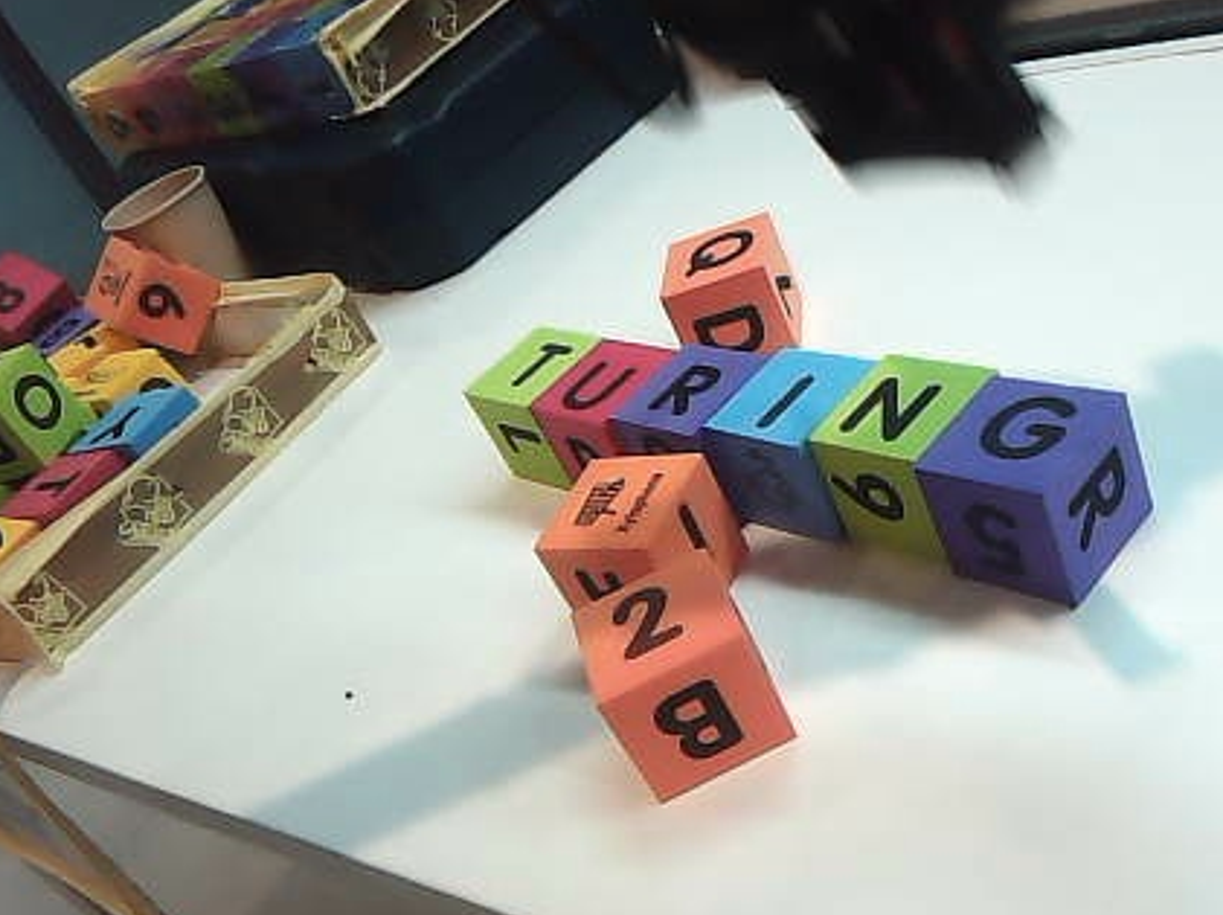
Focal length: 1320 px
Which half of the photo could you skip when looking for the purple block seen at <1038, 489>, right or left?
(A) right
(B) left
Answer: B
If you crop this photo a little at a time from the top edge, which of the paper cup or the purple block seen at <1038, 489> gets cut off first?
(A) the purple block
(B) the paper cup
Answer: B
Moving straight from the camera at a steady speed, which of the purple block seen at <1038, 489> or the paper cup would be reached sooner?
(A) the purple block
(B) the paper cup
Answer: A
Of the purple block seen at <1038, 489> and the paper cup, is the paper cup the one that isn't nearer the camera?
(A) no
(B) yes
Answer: B
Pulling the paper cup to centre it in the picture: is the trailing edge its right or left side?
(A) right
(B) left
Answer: B
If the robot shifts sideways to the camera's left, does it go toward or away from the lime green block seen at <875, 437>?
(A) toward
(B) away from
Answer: B
